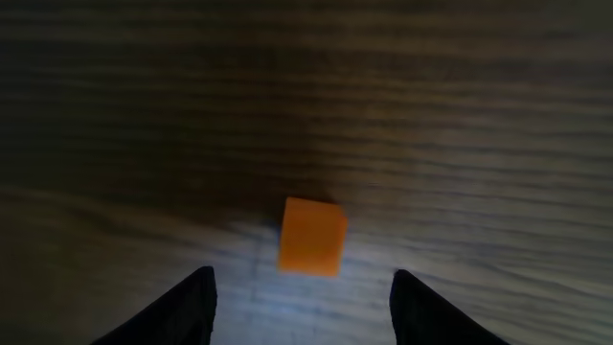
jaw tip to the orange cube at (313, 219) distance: 1.5 inches
